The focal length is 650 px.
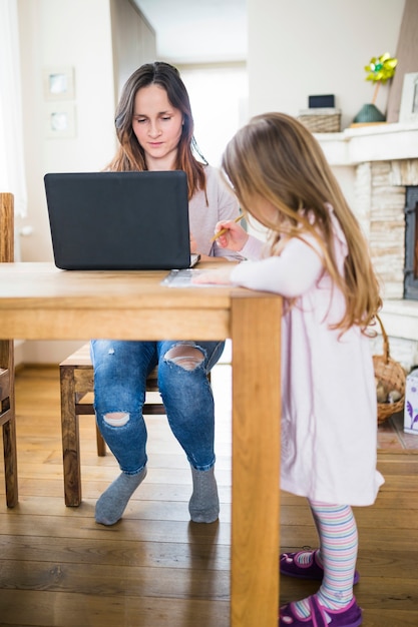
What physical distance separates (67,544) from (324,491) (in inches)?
30.5

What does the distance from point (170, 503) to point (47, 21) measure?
2.58 metres

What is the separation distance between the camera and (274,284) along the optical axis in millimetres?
1030

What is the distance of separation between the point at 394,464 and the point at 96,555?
3.47 feet

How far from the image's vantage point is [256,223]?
11.4ft

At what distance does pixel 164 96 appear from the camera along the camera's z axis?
1.77 m

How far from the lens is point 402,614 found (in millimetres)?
1316

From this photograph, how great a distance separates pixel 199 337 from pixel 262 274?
0.47 feet

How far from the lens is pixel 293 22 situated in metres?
3.19

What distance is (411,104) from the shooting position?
9.66ft

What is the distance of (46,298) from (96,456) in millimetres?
1316

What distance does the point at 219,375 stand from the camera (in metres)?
3.43

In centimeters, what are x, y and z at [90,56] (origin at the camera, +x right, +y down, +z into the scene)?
(-60, -130, 330)

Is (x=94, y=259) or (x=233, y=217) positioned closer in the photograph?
(x=94, y=259)

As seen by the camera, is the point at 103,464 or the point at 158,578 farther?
the point at 103,464

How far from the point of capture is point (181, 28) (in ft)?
16.9

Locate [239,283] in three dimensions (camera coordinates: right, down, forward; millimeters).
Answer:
(50, -49, 1084)

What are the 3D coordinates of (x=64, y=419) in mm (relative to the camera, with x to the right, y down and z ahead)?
(-394, 289, 1780)

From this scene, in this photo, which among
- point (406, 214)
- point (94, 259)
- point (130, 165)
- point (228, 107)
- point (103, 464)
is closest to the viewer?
point (94, 259)

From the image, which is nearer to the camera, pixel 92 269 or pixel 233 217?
pixel 92 269

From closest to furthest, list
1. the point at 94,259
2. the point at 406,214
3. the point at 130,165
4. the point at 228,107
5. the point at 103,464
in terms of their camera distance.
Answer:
the point at 94,259 < the point at 130,165 < the point at 103,464 < the point at 406,214 < the point at 228,107

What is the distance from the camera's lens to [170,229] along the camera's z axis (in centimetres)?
126

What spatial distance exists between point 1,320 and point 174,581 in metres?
0.75
